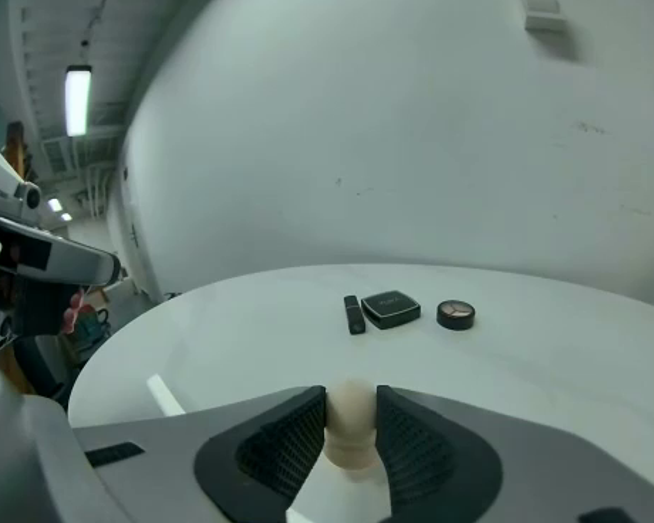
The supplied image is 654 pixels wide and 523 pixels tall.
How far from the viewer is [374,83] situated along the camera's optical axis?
449mm

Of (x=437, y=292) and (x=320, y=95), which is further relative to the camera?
(x=320, y=95)

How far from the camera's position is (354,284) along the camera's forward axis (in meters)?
0.420

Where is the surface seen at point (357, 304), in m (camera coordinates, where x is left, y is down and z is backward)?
(-0.042, 0.061, -0.294)

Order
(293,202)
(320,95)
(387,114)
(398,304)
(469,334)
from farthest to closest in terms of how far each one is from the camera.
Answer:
(293,202), (320,95), (387,114), (398,304), (469,334)

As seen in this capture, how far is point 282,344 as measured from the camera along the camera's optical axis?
0.864 ft

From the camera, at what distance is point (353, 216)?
1.908 feet

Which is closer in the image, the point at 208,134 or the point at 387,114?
the point at 387,114

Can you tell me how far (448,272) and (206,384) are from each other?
0.467 m

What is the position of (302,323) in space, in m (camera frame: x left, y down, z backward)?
(0.037, 0.090, -0.307)

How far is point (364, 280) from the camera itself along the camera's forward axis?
1.431ft

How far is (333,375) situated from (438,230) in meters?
0.407

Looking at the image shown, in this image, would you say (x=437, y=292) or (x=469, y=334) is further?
(x=437, y=292)

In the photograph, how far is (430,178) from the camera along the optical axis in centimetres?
44.1

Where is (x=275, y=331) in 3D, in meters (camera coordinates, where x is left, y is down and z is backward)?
(0.075, 0.099, -0.296)

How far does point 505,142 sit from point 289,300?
1.760 feet

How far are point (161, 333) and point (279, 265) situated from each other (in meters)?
0.513

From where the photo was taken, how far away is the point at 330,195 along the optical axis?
607 millimetres

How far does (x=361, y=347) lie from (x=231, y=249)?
921 mm

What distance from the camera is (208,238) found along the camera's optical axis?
1.113 metres

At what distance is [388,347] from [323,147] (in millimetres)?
556

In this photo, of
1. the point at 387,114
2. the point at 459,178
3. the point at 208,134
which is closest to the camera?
the point at 459,178

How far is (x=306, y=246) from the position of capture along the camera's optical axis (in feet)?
2.329
